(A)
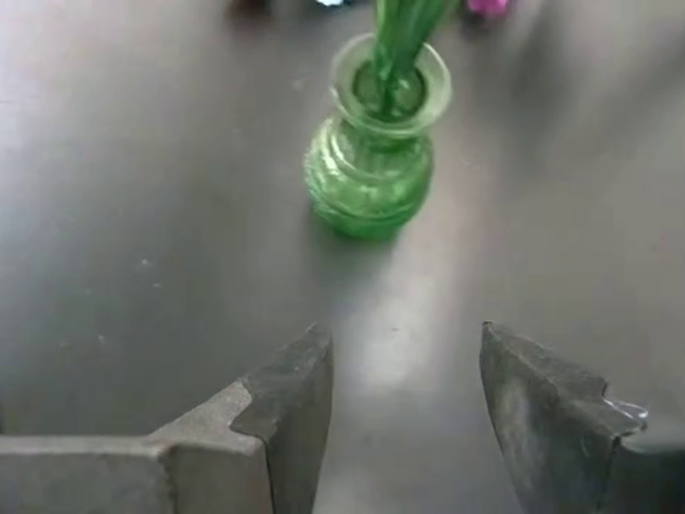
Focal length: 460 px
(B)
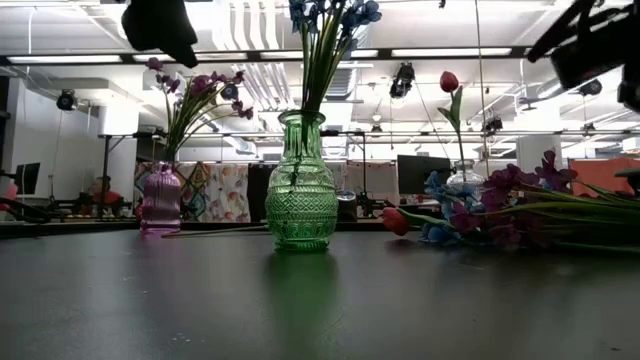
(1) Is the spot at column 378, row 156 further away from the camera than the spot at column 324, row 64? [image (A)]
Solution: Nope.
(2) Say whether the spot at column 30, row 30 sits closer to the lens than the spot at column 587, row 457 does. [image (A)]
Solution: Nope.
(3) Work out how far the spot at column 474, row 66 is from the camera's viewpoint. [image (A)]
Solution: Approximately 34.4 cm.
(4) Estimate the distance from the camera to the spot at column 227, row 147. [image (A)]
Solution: Approximately 31.7 cm.
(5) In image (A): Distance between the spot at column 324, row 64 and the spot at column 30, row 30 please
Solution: Approximately 20.3 cm.
